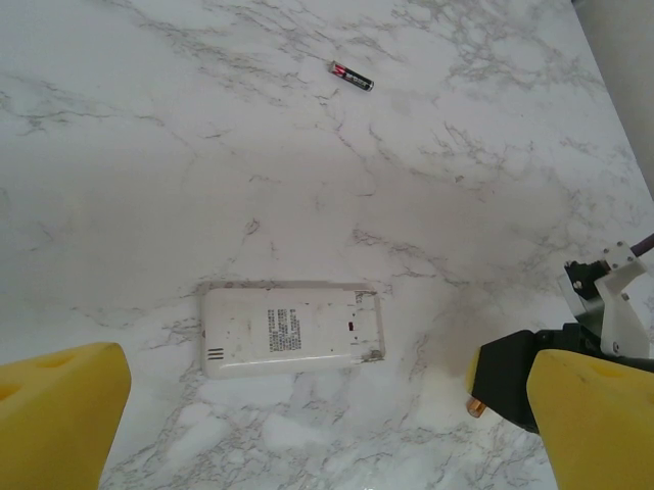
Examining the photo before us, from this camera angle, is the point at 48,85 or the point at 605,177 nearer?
the point at 48,85

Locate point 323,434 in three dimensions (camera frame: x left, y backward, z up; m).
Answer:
(0.001, -0.258, -0.124)

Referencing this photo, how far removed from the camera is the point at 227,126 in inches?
11.43

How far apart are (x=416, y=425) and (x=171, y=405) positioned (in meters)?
0.174

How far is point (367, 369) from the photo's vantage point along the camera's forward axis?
28.7 centimetres

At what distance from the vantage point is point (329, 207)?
1.024ft

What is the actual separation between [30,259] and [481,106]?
17.56 inches

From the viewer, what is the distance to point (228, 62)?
30.7cm

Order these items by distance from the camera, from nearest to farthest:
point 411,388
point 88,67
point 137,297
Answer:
point 137,297 < point 88,67 < point 411,388

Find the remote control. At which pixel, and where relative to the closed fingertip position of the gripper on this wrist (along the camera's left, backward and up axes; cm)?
[291,330], offset (2.2, -15.4, -2.5)

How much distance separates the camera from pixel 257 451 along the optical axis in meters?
0.236

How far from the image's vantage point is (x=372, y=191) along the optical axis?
338 millimetres

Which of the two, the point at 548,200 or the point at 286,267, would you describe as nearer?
the point at 286,267

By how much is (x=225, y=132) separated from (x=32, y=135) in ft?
0.378

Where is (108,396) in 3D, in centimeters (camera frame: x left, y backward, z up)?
(4.8, -8.8, -3.4)

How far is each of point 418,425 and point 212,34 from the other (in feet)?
1.099

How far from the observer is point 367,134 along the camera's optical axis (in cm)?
35.5

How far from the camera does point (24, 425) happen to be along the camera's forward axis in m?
0.064
